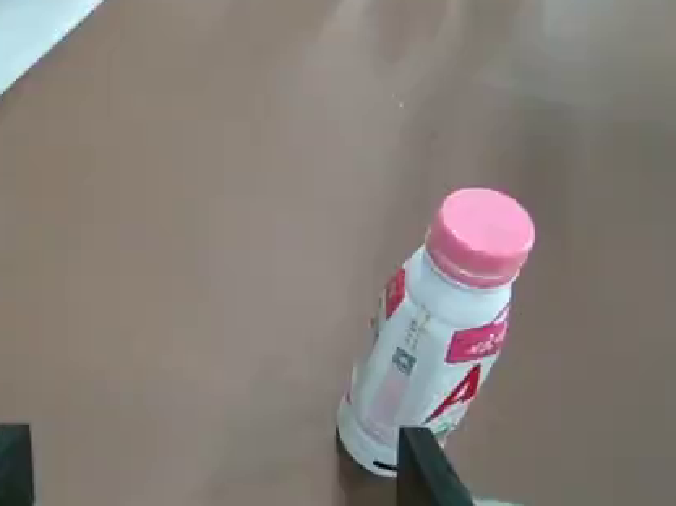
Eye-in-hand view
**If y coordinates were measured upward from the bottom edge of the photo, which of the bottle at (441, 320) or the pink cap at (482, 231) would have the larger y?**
the pink cap

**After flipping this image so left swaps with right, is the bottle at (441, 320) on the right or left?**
left

